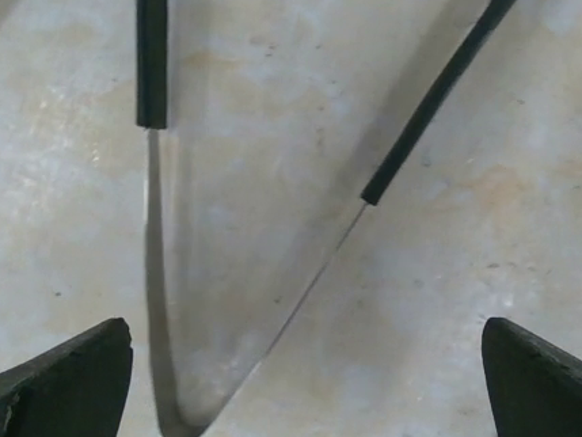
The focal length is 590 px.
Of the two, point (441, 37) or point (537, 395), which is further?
point (441, 37)

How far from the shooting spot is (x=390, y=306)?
0.22 metres

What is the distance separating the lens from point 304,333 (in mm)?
220

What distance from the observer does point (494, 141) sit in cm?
21.4

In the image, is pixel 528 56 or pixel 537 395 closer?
pixel 537 395

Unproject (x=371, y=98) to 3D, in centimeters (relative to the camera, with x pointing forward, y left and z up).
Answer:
(21.6, -3.0, 4.4)

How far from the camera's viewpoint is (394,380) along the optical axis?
0.22 m

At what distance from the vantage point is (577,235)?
21.3 centimetres

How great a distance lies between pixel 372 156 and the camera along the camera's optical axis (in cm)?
21.7

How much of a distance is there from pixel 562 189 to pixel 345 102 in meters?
0.09

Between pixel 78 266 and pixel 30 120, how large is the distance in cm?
5.7

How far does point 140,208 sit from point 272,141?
5.5 centimetres

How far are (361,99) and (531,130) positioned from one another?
64 millimetres

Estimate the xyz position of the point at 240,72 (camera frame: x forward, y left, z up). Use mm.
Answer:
(218, 18, 53)

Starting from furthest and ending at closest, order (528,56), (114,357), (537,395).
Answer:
(528,56), (114,357), (537,395)

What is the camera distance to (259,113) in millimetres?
219

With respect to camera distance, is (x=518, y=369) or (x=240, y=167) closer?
(x=518, y=369)

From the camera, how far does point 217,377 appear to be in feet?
0.73

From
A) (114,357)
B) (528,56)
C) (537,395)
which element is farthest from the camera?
(528,56)

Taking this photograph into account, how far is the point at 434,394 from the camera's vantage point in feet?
0.71

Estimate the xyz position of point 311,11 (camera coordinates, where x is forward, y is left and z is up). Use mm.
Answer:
(216, -8, 75)

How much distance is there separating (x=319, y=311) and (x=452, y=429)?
6.8 centimetres

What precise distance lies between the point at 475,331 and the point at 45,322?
163 millimetres
